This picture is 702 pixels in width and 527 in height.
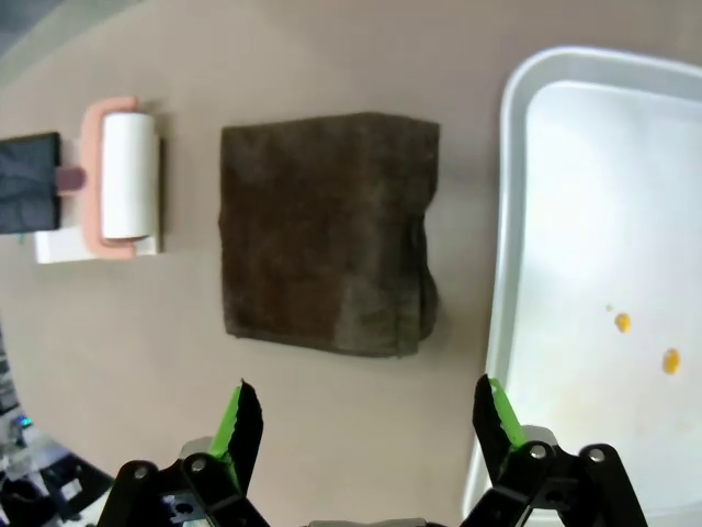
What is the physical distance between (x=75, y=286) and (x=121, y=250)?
16.8 centimetres

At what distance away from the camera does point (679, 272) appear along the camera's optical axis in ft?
0.664

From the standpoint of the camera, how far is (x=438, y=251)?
0.845 ft

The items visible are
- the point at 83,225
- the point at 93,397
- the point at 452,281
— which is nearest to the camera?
the point at 452,281

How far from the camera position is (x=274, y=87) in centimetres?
27.6

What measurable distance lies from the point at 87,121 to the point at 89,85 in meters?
0.133

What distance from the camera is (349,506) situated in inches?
12.47

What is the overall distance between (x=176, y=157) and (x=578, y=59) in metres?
0.316

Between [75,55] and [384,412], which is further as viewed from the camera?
[75,55]

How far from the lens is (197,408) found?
352 millimetres

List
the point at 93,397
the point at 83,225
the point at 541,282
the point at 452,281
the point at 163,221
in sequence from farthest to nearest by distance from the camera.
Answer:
the point at 93,397 → the point at 163,221 → the point at 83,225 → the point at 452,281 → the point at 541,282

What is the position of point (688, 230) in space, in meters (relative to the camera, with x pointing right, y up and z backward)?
(0.224, 0.027, -0.196)

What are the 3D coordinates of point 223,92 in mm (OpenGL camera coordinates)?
(-103, 144, -291)

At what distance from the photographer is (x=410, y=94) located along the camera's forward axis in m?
0.246

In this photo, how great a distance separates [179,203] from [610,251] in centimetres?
33.3

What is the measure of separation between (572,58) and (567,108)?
0.033m

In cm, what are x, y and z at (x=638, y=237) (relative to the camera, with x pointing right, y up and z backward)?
(18.5, 2.1, -21.1)

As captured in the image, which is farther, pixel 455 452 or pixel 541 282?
pixel 455 452

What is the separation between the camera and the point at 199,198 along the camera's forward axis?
1.024 feet

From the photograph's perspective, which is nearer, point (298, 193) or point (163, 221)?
point (298, 193)

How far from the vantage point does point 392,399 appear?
28.5cm

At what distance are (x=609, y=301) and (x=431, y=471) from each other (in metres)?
0.184

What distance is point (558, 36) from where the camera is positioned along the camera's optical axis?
0.677 ft
